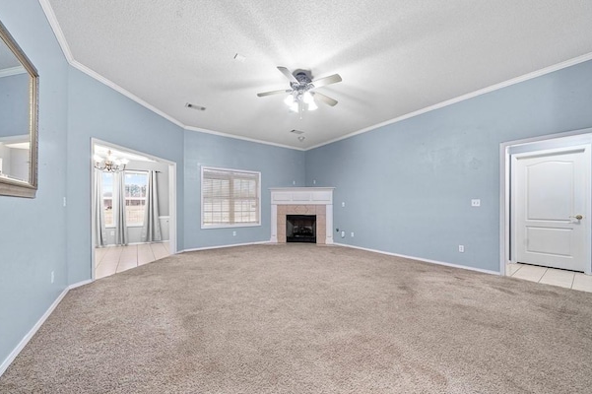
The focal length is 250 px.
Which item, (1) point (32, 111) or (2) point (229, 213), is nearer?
(1) point (32, 111)

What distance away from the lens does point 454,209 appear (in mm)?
4269

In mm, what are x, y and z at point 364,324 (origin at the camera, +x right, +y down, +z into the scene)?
(614, 1141, 2168)

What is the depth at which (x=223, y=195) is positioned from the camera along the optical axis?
6364 mm

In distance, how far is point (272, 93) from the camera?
3357 millimetres

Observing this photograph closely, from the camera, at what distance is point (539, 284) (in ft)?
11.0

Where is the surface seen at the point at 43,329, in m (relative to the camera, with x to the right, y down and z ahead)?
(-2.15, 1.13, 2.05)

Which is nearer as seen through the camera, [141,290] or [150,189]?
[141,290]

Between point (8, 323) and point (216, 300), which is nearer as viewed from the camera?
point (8, 323)

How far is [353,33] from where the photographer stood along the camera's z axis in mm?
2556

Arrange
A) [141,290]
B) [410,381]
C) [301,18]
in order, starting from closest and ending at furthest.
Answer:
[410,381] → [301,18] → [141,290]

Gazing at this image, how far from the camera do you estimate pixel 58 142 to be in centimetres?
269

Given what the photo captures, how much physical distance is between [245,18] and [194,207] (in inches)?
174

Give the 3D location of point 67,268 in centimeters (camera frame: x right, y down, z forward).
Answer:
(-285, 89, 301)

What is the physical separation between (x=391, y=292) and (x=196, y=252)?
419cm

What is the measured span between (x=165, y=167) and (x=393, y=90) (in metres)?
6.48

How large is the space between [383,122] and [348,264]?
125 inches

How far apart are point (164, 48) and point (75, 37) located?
882 millimetres

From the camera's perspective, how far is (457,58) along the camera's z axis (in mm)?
3050

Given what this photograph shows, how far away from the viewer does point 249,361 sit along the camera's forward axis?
5.41ft

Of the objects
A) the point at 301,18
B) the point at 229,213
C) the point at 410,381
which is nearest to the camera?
the point at 410,381

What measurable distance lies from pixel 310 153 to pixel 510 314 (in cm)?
604

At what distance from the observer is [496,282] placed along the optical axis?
11.1 ft
